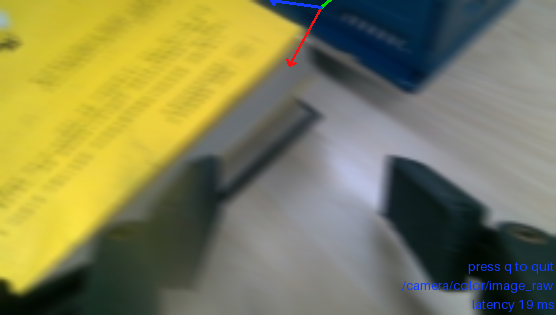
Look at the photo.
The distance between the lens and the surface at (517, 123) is 12.7 centimeters.
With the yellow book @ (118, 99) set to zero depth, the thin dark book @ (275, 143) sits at 3.3 centimeters.
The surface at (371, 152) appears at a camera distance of 13.9 centimeters.
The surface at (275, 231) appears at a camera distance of 13.3 centimeters.
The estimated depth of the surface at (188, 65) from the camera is 11.7 centimeters.
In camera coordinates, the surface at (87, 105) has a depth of 12.3 centimeters.
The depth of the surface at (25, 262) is 8.9 centimeters.
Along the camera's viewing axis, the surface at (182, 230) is 6.7 centimeters out.
